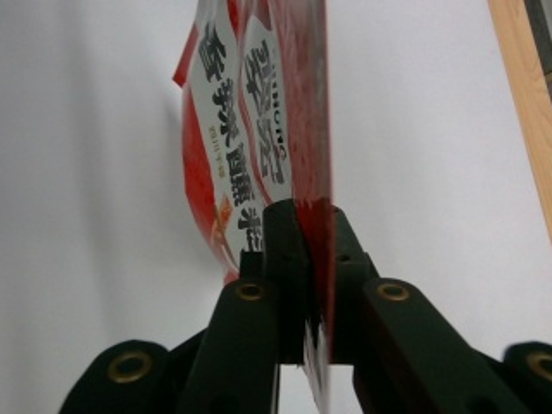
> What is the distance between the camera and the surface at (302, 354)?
8.0 centimeters.
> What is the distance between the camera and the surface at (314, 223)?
8.4 centimeters.
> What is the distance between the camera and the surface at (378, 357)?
6.4 centimeters.
